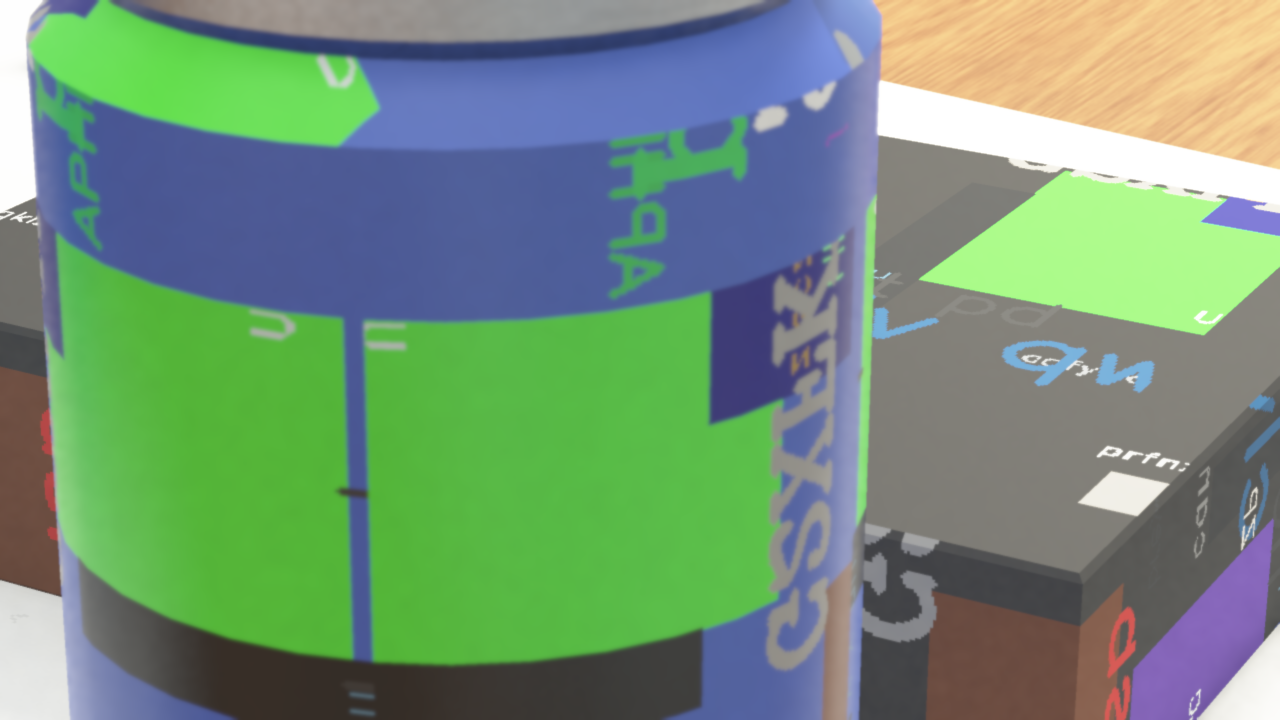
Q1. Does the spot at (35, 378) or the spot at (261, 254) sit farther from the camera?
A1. the spot at (35, 378)

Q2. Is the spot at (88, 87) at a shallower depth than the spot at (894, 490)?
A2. yes

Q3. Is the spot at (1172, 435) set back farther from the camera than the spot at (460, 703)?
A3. yes

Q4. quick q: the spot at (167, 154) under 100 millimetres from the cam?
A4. no

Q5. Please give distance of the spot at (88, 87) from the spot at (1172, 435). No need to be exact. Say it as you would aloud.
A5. one hundred seventy-five millimetres

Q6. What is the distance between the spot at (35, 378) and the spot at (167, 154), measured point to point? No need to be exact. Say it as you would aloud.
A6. one hundred eighty-one millimetres

